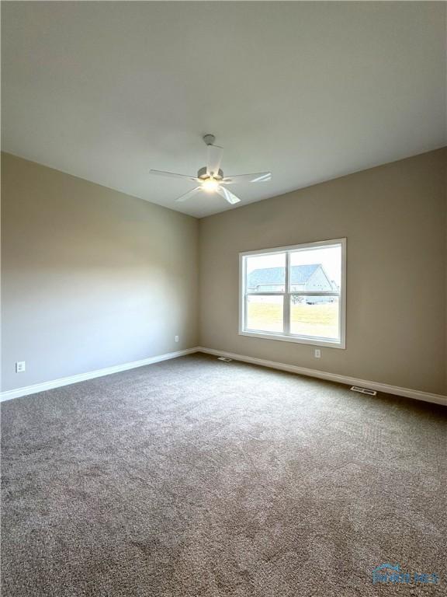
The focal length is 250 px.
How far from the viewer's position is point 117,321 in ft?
13.5

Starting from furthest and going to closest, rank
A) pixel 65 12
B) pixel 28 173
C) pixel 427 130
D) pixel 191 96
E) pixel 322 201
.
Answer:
pixel 322 201 → pixel 28 173 → pixel 427 130 → pixel 191 96 → pixel 65 12

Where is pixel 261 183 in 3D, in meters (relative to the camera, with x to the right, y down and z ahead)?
(0.57, -1.75, 3.76)

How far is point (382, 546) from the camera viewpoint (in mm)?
1276

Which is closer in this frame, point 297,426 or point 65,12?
point 65,12

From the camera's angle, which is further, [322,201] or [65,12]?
[322,201]

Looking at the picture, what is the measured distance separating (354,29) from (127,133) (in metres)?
2.11

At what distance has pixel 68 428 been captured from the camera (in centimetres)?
239

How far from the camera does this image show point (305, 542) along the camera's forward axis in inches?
50.9

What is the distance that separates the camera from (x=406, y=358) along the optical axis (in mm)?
3127

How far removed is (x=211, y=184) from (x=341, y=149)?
161 cm

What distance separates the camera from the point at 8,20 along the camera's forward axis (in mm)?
1542

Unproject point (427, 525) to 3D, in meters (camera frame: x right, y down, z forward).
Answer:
(1.15, 1.28, 1.40)

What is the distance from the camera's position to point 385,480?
1.74 metres

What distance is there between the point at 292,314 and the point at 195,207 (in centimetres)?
270

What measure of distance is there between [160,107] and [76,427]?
10.2 ft

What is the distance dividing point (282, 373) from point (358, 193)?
2.90m

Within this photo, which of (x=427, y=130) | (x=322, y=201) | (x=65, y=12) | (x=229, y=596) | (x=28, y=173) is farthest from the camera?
(x=322, y=201)

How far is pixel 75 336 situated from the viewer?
3627 millimetres

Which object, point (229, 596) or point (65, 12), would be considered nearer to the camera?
point (229, 596)

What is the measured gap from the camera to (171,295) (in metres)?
4.96

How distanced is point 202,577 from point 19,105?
3.62 m

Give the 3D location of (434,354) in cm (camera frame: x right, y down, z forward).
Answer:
(250, 66, 293)
